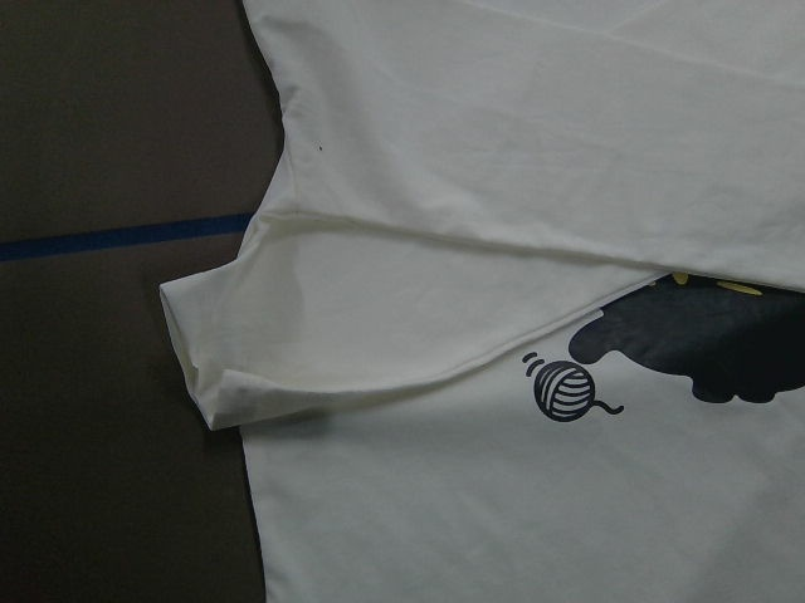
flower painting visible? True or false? false
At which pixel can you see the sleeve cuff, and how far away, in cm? (201, 377), 28.9 cm
